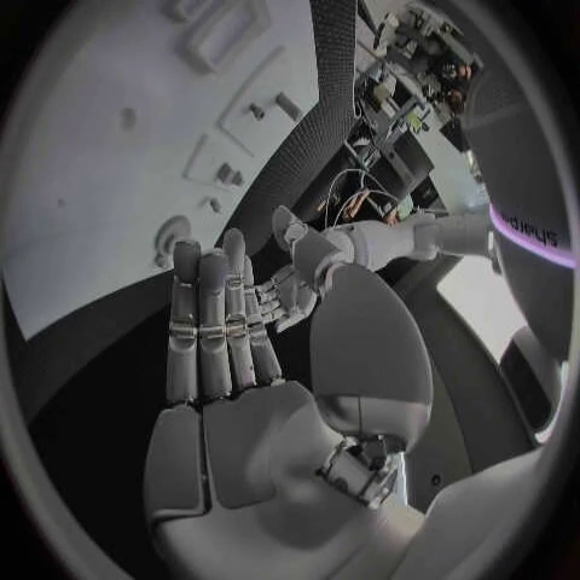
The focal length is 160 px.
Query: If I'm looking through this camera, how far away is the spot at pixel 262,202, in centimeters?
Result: It's roughly 44.2 cm from the lens.
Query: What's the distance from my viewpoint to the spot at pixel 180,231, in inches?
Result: Roughly 8.2 in from the viewpoint.
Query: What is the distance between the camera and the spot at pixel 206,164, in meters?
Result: 0.175 m from the camera.
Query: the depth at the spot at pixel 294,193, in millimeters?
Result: Approximately 608 mm.
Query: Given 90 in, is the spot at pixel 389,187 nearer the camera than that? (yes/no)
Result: Yes
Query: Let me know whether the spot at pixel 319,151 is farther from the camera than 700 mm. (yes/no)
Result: No
